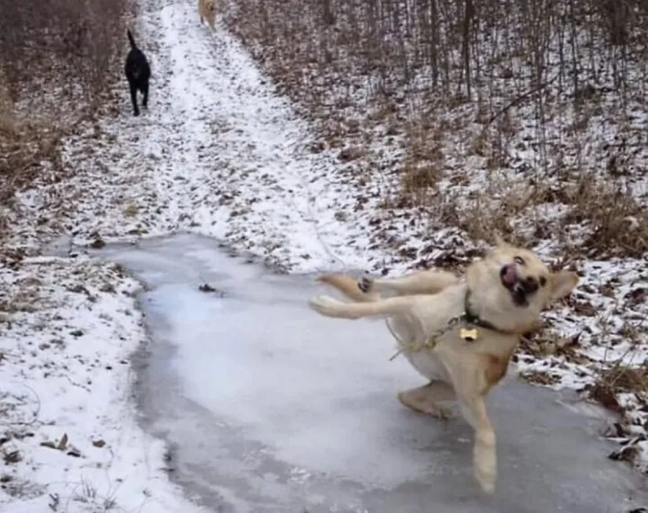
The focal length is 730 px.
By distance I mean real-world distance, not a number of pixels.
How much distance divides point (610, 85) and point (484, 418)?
24.1 feet

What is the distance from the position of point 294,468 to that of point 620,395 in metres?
1.84

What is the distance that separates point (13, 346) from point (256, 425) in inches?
61.2

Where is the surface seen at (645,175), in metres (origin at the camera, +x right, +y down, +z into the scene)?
(2.99, -0.75, 6.81)

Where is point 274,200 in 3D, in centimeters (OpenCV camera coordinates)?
(-57, -64, 841)

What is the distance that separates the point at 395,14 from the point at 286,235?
8.61 metres

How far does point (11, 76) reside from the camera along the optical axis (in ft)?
46.9

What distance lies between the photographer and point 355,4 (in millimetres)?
17578

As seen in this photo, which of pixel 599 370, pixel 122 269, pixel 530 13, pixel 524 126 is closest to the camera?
pixel 599 370

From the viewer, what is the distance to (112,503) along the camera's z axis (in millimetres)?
3016

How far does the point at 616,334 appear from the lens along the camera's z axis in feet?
15.2

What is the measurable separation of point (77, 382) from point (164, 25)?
840 inches

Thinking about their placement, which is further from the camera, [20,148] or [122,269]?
[20,148]

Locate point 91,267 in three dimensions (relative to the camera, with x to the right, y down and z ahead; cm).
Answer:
(-191, 9, 602)

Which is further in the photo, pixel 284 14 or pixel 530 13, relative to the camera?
pixel 284 14

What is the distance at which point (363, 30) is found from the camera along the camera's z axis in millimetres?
16359

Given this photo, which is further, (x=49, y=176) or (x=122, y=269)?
(x=49, y=176)

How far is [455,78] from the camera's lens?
11414 mm

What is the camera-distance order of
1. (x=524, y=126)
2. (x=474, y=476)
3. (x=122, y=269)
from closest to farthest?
(x=474, y=476)
(x=122, y=269)
(x=524, y=126)

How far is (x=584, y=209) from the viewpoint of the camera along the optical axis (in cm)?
629

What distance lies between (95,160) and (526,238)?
656 cm

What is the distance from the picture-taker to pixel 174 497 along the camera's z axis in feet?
10.5

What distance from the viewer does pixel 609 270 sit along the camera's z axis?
17.8 feet
